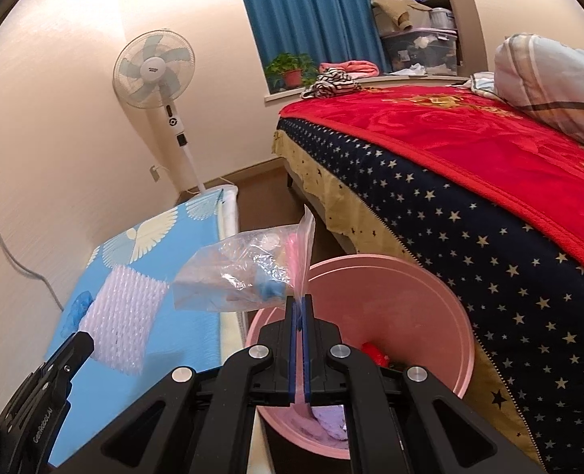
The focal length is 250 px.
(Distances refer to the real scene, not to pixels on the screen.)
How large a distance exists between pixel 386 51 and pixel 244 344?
266.3cm

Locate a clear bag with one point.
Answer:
(237,273)

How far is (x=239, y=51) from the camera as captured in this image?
1181 millimetres

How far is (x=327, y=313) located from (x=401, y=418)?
0.309 meters

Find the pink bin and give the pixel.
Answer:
(438, 302)

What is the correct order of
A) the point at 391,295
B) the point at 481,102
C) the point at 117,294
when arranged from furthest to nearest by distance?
the point at 481,102, the point at 391,295, the point at 117,294

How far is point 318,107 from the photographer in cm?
67.4

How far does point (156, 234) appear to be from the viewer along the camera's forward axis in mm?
533

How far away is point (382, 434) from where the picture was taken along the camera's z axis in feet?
0.136

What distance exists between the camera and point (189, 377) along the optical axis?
62 mm

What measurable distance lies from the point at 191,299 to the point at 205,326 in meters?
0.174

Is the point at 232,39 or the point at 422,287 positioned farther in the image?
the point at 232,39

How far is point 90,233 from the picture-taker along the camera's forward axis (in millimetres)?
582

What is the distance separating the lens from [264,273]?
12.0cm

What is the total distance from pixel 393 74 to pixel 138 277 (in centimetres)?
211.4

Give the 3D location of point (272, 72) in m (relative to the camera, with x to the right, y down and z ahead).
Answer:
(-0.143, -1.163, 1.456)

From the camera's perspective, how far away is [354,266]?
32.9 centimetres

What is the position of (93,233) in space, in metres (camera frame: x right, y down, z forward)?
(-0.632, -0.016, 0.598)

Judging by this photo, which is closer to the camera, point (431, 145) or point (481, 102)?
point (431, 145)
